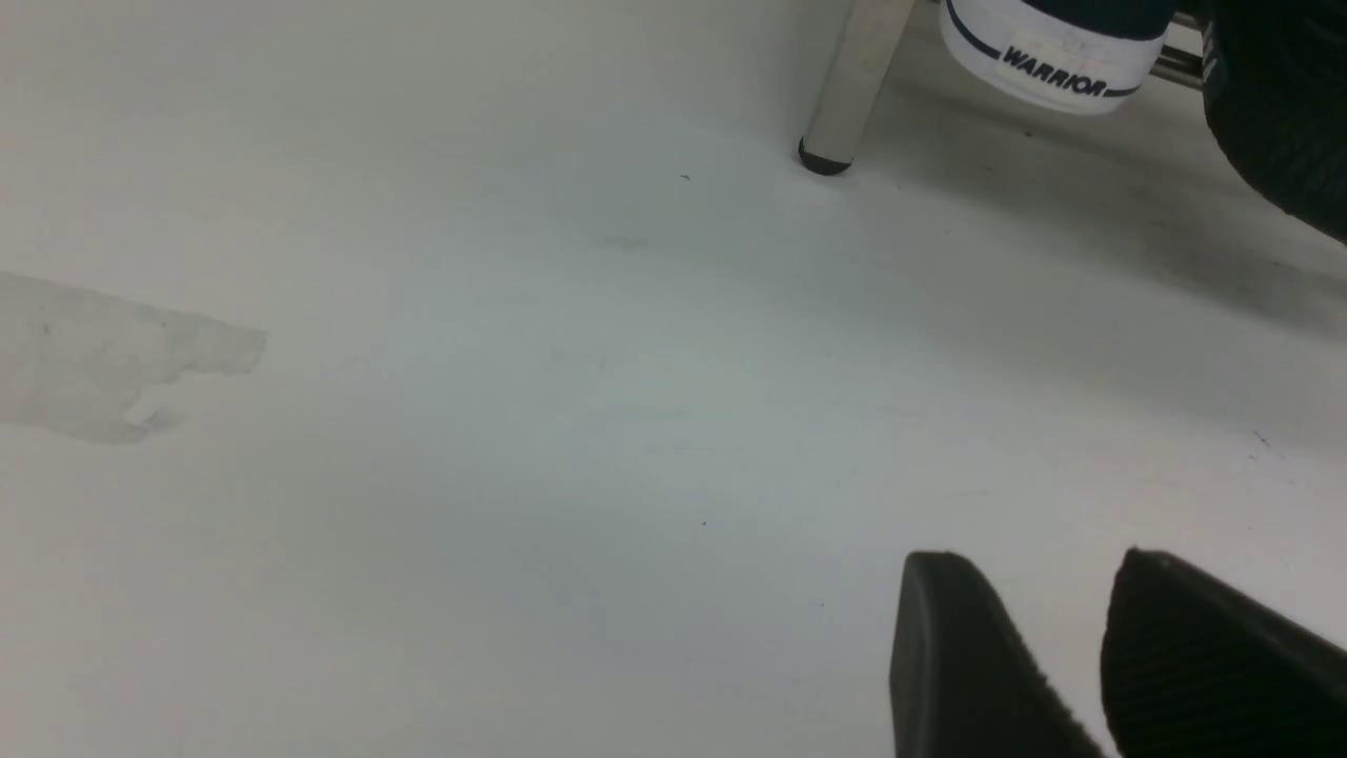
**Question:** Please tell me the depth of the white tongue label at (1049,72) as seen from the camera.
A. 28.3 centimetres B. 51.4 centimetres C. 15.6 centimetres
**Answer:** A

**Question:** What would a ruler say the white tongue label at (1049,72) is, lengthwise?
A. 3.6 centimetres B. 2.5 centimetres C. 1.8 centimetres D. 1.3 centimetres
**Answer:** A

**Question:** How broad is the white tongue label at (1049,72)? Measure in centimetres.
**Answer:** 1.5 centimetres

